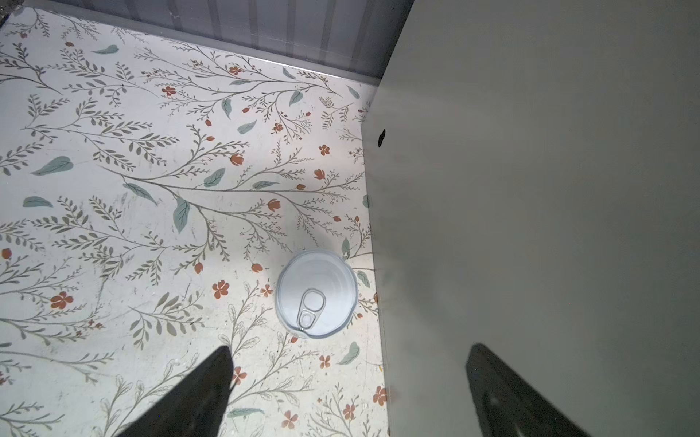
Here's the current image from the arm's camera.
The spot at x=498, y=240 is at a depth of 13.7 centimeters.
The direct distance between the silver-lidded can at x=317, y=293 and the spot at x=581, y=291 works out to 17.8 centimeters.
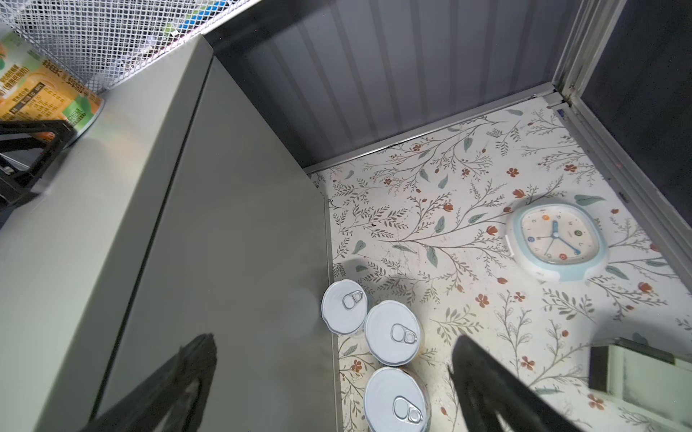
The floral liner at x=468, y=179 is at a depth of 44.1 centimeters.
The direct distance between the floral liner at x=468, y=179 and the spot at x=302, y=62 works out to 35.6 centimeters.
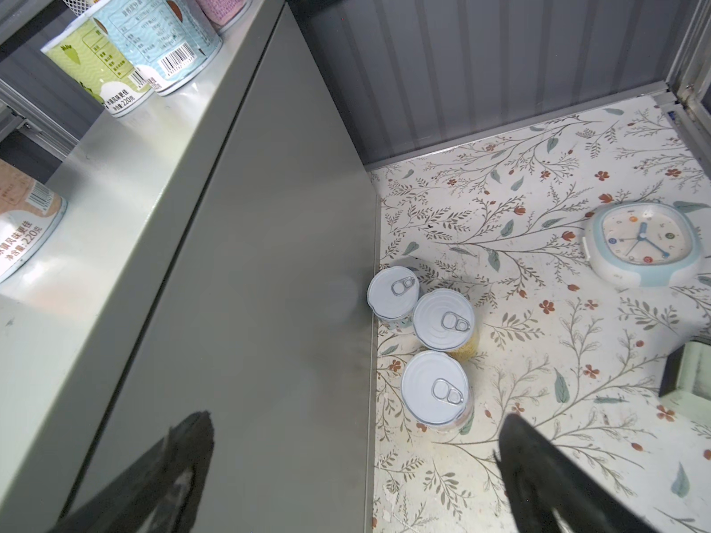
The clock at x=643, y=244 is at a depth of 34.6 centimeters.
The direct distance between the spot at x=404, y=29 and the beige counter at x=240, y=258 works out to 45.6 centimeters.
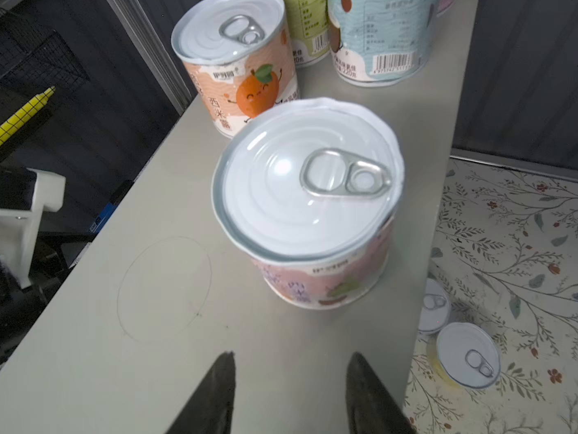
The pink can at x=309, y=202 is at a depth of 10.2 centimeters.
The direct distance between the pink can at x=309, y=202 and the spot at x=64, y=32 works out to 74.8 centimeters.
